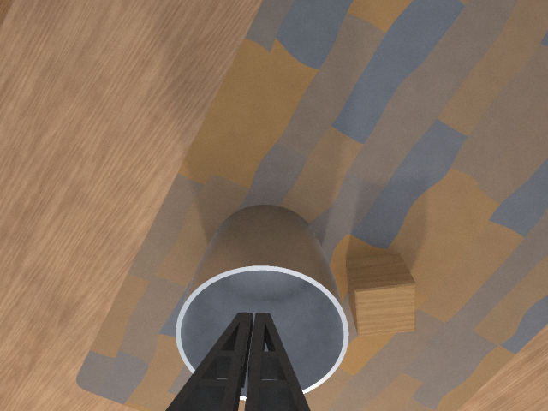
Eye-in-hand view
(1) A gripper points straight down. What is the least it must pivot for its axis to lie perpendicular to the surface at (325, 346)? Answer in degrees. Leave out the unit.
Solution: 88
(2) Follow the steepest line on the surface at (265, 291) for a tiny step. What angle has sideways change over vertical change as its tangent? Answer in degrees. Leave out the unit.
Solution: 90
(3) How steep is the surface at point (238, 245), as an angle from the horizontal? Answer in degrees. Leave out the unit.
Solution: 87
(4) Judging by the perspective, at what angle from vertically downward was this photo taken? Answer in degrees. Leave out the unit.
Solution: 24
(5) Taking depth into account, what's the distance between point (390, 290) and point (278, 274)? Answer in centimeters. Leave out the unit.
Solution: 10.6
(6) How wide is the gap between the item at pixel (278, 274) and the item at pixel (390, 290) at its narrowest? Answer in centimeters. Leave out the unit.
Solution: 2.0
